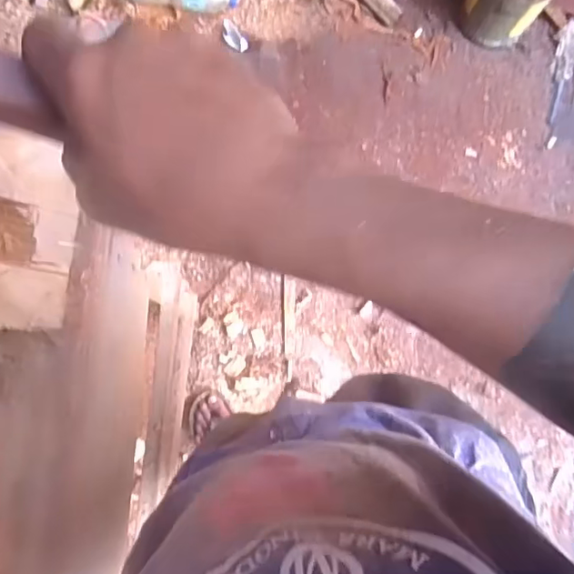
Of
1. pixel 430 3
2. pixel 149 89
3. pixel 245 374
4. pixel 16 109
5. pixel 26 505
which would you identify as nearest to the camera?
pixel 149 89

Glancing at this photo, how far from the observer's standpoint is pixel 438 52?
4.760ft

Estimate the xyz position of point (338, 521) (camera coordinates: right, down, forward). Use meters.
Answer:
(0.027, 0.125, 0.300)

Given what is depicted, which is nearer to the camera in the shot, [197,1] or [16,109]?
[16,109]

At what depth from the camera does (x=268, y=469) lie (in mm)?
382

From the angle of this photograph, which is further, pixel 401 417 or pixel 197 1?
pixel 197 1

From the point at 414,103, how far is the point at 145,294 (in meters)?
0.991

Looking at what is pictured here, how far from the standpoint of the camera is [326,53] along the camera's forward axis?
142.4 centimetres

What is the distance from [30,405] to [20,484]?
0.069 metres

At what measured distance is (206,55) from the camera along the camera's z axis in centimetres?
21.8

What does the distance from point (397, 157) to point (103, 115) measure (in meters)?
1.268

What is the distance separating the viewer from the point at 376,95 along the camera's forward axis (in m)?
1.411

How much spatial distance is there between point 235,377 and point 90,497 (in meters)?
0.777

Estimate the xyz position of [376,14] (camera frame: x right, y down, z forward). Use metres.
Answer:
(0.224, -0.699, 1.440)

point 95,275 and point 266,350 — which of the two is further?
point 266,350

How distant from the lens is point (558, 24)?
57.65 inches

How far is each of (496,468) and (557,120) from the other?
1201 millimetres

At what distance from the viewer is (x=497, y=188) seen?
139.6cm

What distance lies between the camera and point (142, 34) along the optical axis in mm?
202

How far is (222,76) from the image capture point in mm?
217

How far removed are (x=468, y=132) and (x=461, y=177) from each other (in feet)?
0.439

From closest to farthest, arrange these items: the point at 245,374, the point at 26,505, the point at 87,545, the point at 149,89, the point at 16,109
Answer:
the point at 149,89, the point at 16,109, the point at 26,505, the point at 87,545, the point at 245,374

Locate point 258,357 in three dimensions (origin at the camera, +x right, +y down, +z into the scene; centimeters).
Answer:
(-7.0, 16.7, 132.1)
